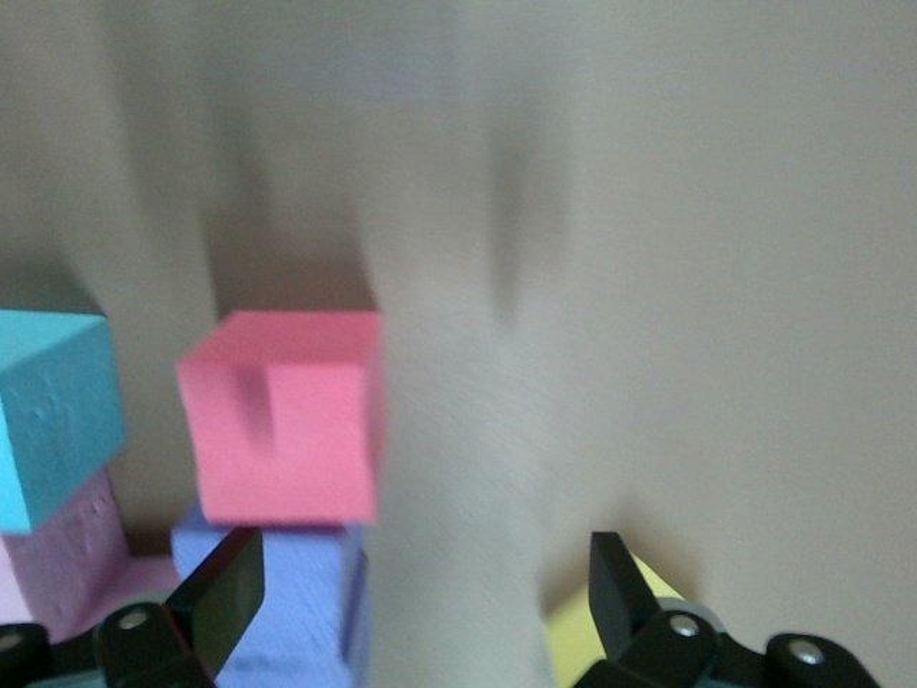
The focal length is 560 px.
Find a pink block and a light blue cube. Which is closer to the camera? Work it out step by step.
Pink block: pixel (281, 387), depth ≈ 17.5 cm
Light blue cube: pixel (62, 422), depth ≈ 20.2 cm
Comparison: 17.5 < 20.2
Closer to the camera: pink block
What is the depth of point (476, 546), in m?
0.275
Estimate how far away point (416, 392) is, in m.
0.244
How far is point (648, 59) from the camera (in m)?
0.203
